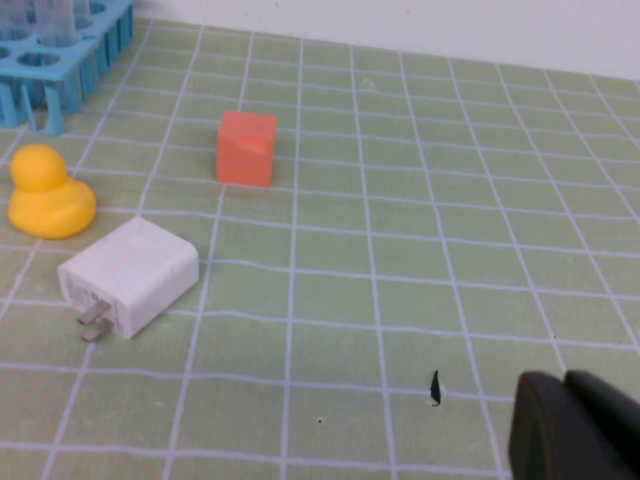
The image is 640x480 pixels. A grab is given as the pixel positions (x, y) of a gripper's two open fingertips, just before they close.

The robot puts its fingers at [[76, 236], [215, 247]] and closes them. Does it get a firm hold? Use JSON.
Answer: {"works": false, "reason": "slips"}

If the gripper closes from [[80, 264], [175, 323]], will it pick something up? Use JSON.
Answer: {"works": true}

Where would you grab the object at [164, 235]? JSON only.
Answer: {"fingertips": [[43, 295], [215, 289]]}

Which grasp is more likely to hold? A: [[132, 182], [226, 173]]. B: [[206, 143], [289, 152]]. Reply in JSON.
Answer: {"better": "B", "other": "finger_hits_object"}

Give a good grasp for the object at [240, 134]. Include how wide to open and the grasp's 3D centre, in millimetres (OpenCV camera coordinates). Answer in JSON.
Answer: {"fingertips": [[204, 156], [287, 165]], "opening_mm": 59, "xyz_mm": [-47, -61, 428]}

